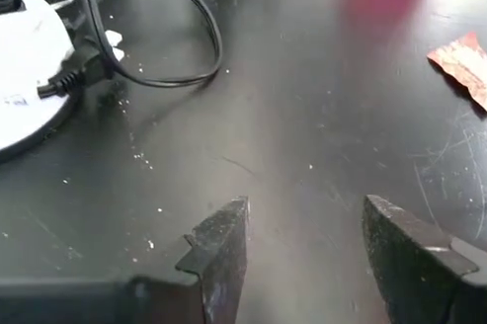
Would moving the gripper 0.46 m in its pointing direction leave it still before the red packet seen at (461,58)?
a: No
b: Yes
a
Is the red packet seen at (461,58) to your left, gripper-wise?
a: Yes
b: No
b
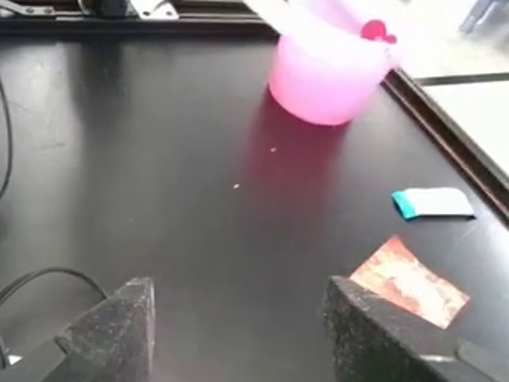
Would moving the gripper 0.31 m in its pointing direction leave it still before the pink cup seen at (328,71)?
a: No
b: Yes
b
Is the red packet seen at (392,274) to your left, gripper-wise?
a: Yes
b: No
b
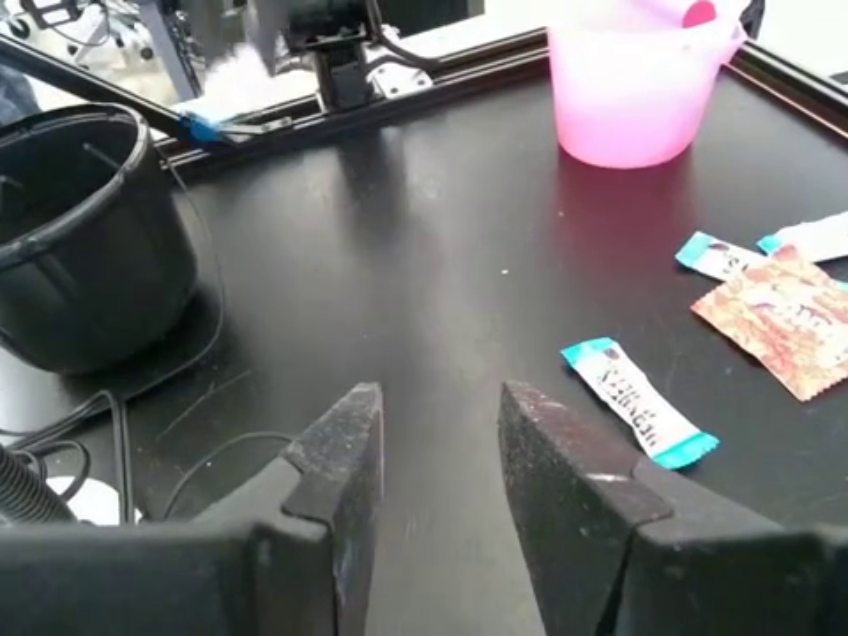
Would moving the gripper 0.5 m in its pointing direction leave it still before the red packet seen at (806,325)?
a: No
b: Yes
a
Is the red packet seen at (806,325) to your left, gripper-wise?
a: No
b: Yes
a
